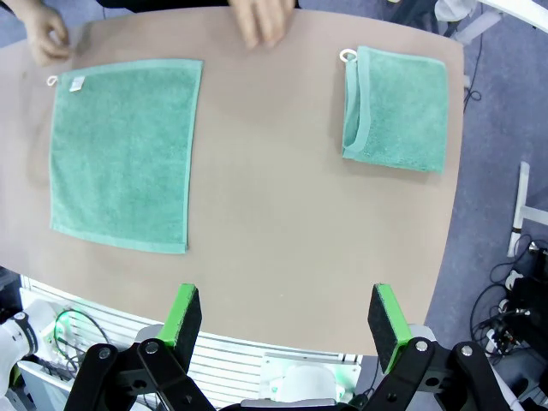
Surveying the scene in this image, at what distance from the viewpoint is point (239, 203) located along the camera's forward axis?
50.8 centimetres

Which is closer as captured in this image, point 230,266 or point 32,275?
point 230,266

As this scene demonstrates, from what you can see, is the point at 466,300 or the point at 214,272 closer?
the point at 214,272

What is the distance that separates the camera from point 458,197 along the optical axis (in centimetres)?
130.8

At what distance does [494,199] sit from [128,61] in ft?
5.265

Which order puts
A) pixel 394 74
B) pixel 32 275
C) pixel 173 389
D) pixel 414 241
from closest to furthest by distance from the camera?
1. pixel 173 389
2. pixel 394 74
3. pixel 414 241
4. pixel 32 275

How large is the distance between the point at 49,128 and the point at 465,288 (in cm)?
179.2

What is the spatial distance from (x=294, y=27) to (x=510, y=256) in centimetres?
158.4

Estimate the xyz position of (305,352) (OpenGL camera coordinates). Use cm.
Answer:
(7.1, -33.1, -68.6)

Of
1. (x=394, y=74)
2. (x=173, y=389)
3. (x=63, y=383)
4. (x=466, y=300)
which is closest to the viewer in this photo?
(x=173, y=389)

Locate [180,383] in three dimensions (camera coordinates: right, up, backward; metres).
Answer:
(-0.028, -0.051, -0.080)

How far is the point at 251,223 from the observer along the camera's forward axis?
0.512m

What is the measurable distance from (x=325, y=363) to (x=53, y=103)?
857 mm

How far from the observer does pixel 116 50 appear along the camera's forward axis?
19.14 inches

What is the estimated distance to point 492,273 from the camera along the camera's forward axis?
1.340 metres

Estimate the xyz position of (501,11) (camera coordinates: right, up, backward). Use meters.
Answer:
(0.597, 0.533, -0.526)

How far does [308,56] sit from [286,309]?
1.419 feet

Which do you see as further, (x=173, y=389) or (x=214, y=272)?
(x=214, y=272)

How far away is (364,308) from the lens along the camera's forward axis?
1.685 ft

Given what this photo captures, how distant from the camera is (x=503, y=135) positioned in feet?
4.032

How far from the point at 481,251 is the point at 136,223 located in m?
1.543

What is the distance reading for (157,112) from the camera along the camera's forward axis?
0.495 metres

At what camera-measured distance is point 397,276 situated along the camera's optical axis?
499mm
